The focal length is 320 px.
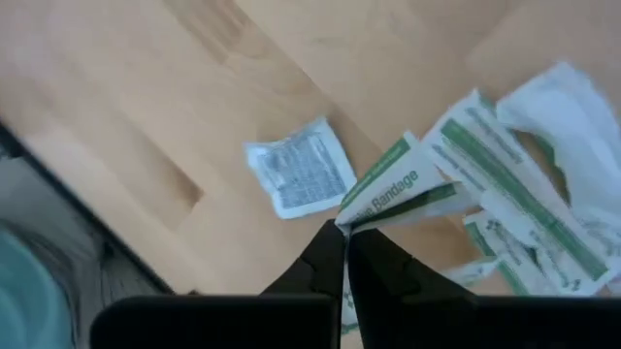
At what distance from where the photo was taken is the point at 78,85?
0.187 metres

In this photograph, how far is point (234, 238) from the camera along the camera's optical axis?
189mm

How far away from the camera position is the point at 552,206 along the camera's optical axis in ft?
0.375

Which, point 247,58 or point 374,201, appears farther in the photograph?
point 247,58

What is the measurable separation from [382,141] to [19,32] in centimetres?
22.4

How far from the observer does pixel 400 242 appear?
0.152 m

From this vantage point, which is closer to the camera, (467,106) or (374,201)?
(374,201)

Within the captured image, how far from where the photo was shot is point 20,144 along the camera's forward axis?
0.226m

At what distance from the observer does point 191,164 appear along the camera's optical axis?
0.587ft

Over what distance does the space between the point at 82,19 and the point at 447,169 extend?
0.202 metres

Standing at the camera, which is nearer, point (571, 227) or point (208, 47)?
point (571, 227)

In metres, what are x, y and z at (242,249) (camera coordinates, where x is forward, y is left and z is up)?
(0.189, 0.042, -0.044)

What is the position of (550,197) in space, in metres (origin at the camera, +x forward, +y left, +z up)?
(0.114, -0.088, -0.007)

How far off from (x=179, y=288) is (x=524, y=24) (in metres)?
0.245

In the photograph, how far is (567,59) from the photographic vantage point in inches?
4.13

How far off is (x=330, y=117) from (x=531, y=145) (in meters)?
0.079

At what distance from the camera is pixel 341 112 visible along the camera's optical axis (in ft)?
0.455

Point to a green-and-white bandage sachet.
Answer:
[408, 189]
